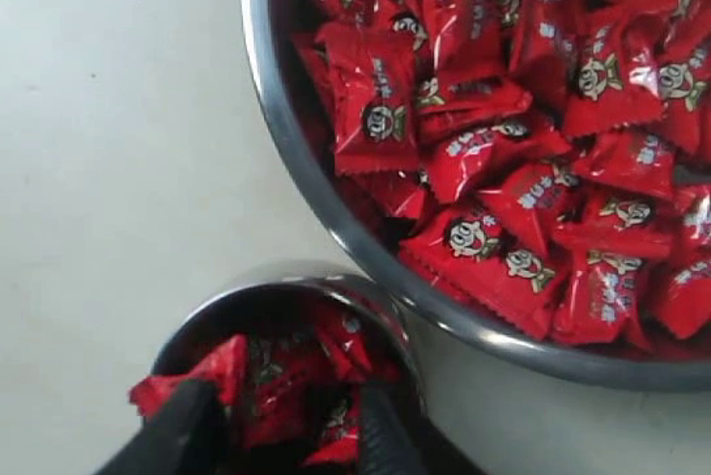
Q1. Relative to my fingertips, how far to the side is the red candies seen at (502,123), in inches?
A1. right 3 in

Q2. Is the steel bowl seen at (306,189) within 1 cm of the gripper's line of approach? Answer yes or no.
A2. no

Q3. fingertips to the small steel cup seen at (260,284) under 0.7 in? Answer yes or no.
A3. no

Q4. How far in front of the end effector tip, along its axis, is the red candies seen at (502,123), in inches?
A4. 4 in

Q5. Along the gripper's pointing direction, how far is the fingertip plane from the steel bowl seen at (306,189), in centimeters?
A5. 8 cm

